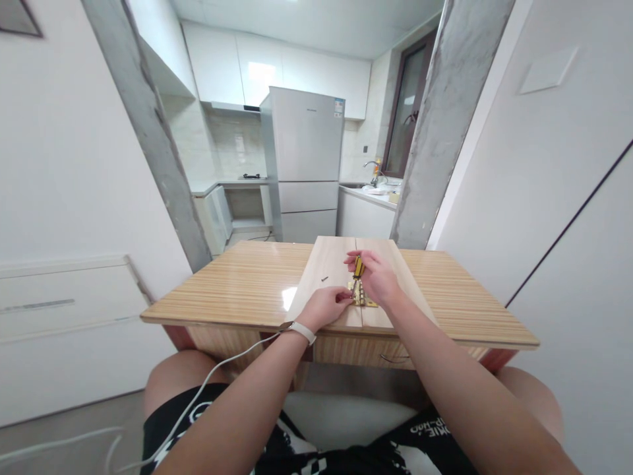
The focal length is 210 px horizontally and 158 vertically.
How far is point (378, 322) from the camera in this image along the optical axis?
0.44 metres

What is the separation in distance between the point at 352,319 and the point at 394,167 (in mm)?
2215

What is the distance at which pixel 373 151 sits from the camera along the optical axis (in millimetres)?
2209

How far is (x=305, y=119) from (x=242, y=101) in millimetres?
986

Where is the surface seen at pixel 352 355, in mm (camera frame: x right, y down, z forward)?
(88, 376, 497)

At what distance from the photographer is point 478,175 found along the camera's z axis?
67.6 centimetres

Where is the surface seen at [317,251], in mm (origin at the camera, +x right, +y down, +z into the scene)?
(6, 69, 785)

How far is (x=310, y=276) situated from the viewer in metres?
0.61

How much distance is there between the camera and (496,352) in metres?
0.44

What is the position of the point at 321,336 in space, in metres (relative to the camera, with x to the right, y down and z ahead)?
(0.014, 0.298, 0.472)

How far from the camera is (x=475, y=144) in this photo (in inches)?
25.50

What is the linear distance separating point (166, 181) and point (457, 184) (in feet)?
3.11

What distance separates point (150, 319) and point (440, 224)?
1.03 meters

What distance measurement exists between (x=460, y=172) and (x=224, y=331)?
38.95 inches

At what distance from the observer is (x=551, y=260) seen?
555mm

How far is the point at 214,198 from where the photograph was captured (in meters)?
1.99

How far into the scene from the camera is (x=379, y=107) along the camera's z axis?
1.95 metres
